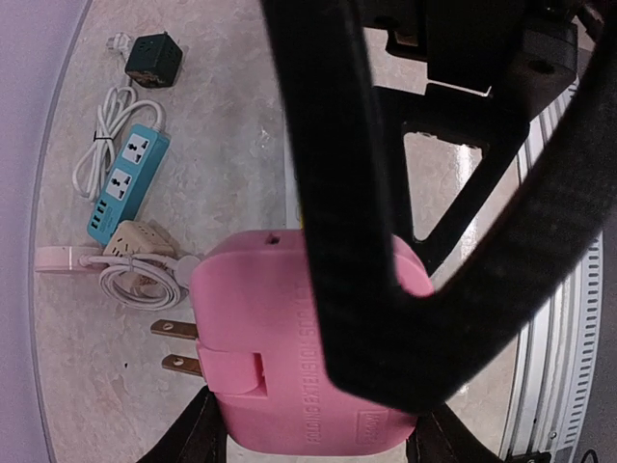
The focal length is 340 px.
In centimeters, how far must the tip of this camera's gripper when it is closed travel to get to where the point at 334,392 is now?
2.2

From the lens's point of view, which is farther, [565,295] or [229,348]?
[565,295]

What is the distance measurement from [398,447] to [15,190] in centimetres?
68.0

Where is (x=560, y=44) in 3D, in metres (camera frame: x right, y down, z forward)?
(0.070, -0.052, 0.067)

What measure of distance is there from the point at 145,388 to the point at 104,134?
346mm

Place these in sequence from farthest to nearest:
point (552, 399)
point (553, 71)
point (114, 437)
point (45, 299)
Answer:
point (45, 299) > point (114, 437) > point (552, 399) > point (553, 71)

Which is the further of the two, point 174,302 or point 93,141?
point 93,141

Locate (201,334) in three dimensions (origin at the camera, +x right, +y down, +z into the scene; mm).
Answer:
(-25, 24, 76)

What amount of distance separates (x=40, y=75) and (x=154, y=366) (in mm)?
535

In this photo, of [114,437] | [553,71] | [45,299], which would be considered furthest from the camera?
[45,299]

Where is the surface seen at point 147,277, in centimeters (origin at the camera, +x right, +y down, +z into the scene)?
(-17.3, 4.8, 33.3)

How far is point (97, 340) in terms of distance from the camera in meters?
0.401

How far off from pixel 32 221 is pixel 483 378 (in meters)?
0.706

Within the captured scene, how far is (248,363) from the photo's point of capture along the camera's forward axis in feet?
0.250

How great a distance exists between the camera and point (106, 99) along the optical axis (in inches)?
15.16

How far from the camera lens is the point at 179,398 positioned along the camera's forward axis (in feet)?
1.239

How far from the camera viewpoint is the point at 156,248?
0.354 metres

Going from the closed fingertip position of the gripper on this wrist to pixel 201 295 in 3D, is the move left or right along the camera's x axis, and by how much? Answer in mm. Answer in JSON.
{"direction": "left", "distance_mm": 25}

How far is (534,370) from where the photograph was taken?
12.76 inches

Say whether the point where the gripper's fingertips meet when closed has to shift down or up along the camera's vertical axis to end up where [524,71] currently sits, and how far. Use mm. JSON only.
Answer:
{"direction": "up", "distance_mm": 99}

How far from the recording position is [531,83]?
0.084 metres

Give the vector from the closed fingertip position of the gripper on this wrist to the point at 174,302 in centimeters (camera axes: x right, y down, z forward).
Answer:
(-16.0, 3.2, 28.1)

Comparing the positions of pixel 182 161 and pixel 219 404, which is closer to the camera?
pixel 219 404

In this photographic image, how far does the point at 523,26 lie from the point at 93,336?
0.535 meters

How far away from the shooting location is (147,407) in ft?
1.255

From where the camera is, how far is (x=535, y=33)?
69mm

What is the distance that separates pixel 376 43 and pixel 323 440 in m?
0.435
